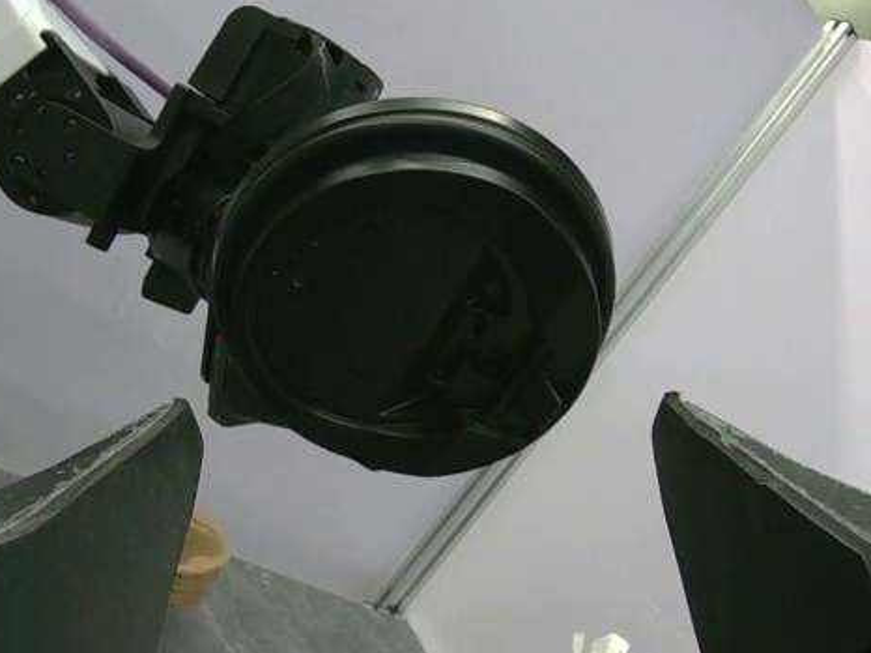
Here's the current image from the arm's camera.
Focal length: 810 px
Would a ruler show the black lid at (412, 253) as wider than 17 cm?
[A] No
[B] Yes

[A]

